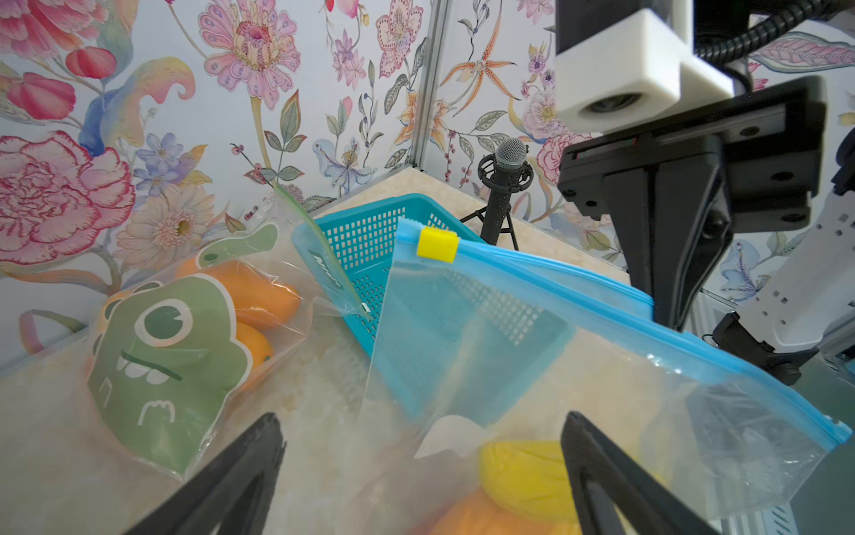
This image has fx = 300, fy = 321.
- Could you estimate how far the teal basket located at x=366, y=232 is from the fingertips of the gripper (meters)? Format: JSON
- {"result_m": 0.444}
